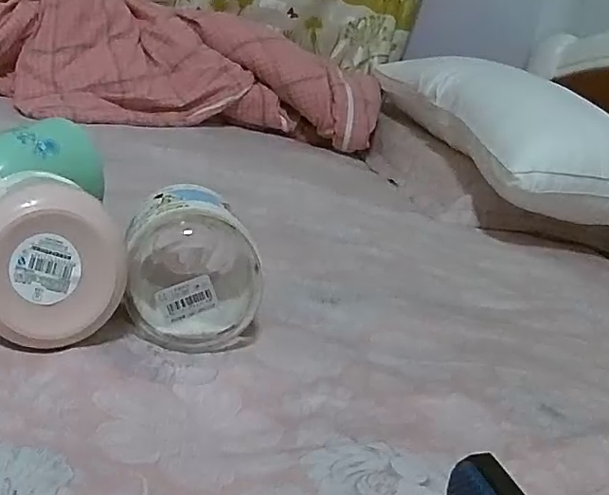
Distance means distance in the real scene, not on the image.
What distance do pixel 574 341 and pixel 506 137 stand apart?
0.388 metres

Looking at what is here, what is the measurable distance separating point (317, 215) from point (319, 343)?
1.055ft

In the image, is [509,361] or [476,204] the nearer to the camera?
[509,361]

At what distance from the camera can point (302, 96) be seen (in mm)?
1145

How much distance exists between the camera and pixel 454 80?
1009mm

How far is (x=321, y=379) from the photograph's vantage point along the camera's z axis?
0.319 metres

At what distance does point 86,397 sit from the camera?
0.779 feet

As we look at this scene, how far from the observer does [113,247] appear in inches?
10.63

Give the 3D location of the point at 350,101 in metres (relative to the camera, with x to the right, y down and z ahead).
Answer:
(0.100, -0.295, 1.163)

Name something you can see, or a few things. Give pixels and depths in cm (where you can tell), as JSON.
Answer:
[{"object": "clear glass cup", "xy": [194, 269]}, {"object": "pink mug", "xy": [43, 265], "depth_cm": 25.4}]

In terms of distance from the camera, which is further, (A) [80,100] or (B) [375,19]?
(B) [375,19]

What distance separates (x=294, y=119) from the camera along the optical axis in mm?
1191

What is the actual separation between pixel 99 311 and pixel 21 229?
5.8cm

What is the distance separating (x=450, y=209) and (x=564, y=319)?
366 millimetres

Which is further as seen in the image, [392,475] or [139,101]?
[139,101]

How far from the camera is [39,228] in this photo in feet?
0.816

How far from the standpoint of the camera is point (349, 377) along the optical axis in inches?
13.07

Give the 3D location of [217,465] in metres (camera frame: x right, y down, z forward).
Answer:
(-0.034, 0.088, 0.221)
